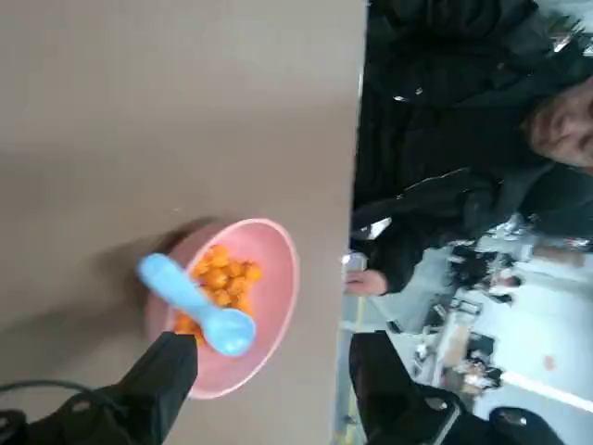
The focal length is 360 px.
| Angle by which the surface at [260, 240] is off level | 69 degrees |
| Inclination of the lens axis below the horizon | 31 degrees |
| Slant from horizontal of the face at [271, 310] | 74 degrees |
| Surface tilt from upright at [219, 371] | 20 degrees |
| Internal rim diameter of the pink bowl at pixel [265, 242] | 13 centimeters |
